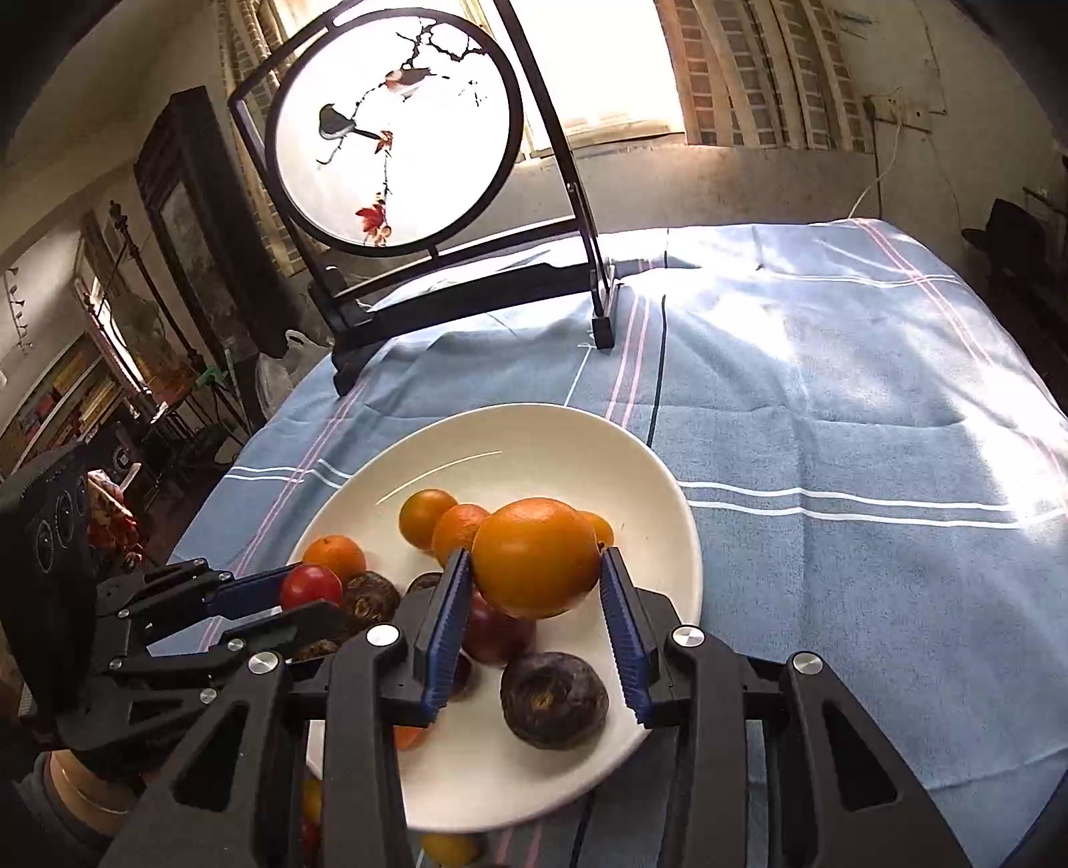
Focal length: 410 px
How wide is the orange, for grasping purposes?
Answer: 3.8 cm
